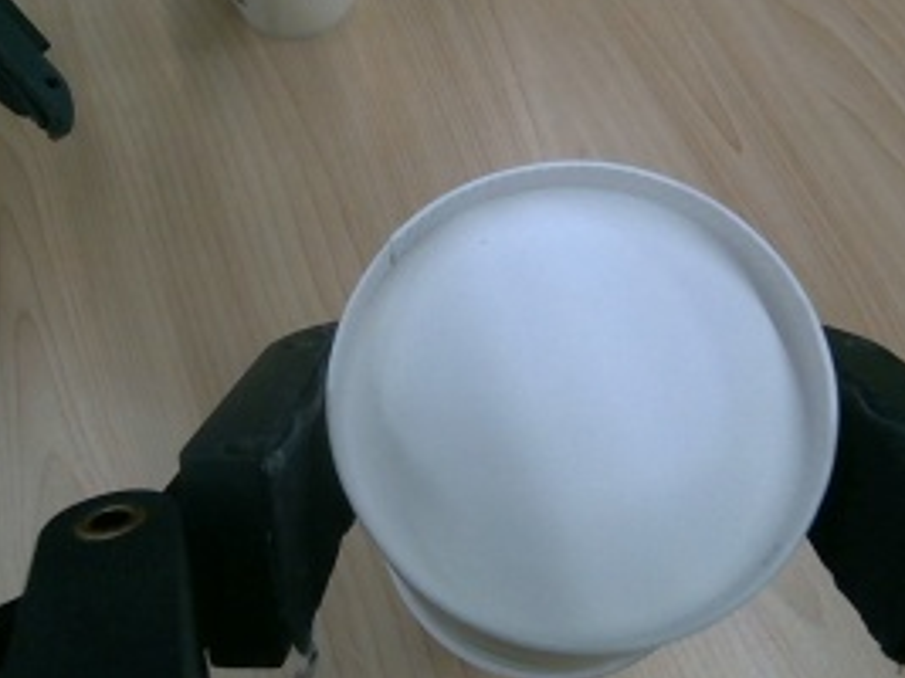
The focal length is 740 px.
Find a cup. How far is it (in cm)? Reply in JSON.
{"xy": [584, 394], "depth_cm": 8.1}
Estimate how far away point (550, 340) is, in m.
0.08
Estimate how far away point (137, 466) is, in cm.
25.7
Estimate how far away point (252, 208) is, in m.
0.29
